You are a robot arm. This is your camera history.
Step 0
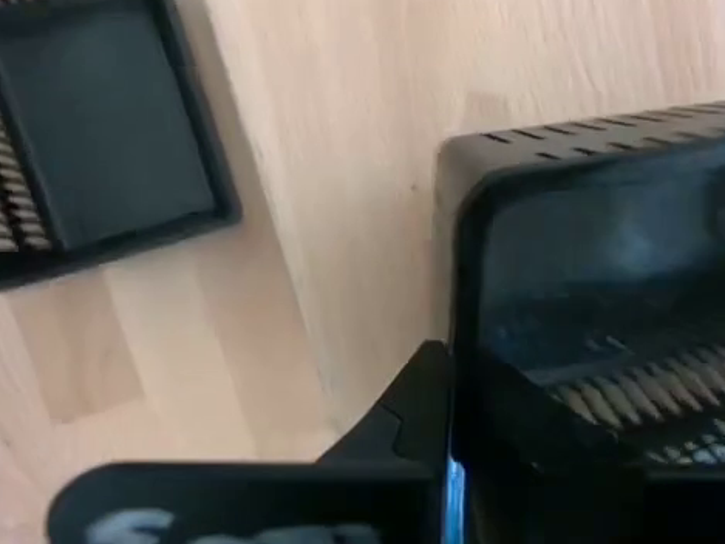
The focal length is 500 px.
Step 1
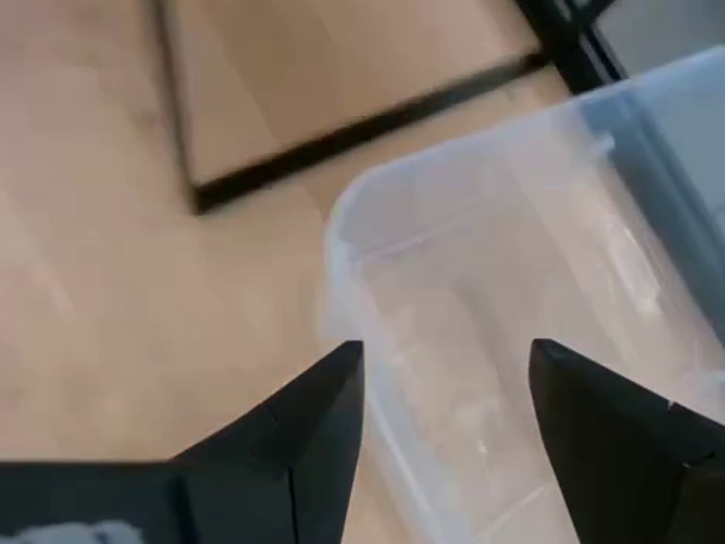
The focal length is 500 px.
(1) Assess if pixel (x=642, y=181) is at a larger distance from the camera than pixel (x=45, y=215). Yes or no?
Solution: yes
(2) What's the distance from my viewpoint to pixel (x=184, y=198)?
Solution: 0.196m
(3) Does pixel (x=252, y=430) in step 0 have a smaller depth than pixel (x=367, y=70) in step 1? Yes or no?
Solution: no
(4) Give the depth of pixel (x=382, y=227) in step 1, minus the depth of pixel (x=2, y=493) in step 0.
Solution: -0.064m
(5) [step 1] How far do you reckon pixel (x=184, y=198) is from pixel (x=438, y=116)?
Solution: 0.121m
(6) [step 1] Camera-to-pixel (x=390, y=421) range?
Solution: 0.195m
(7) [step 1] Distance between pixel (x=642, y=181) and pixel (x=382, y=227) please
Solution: 0.156m
